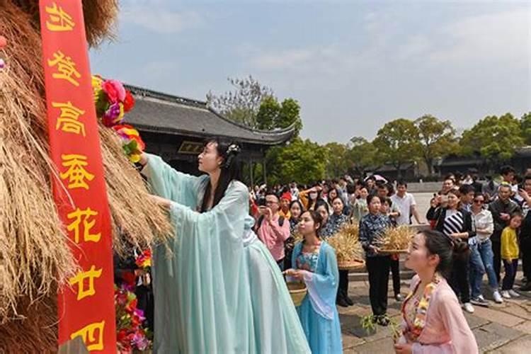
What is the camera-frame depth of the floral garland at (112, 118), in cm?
175.6
